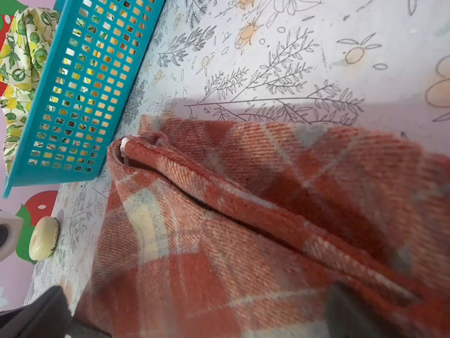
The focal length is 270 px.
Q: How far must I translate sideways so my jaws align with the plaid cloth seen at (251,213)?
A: right: 2.5 cm
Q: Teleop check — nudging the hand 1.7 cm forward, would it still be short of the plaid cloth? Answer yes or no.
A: yes
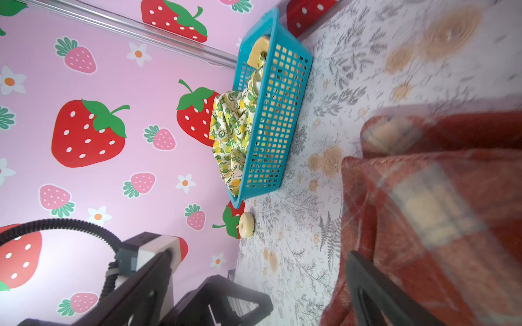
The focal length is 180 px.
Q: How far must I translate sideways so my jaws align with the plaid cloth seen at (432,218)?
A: right: 12.7 cm
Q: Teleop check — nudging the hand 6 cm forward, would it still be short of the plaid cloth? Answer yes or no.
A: no
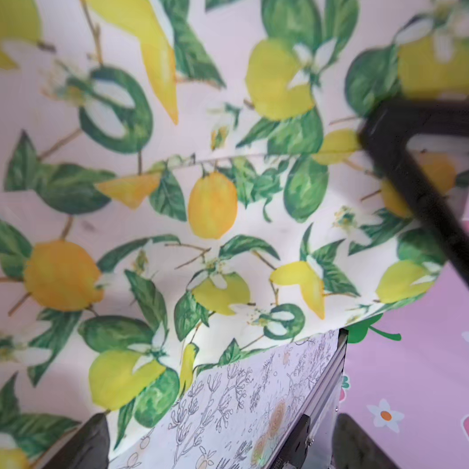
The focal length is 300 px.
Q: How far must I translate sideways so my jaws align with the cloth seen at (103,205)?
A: left: 3.5 cm
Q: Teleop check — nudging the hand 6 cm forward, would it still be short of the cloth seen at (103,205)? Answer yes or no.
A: no
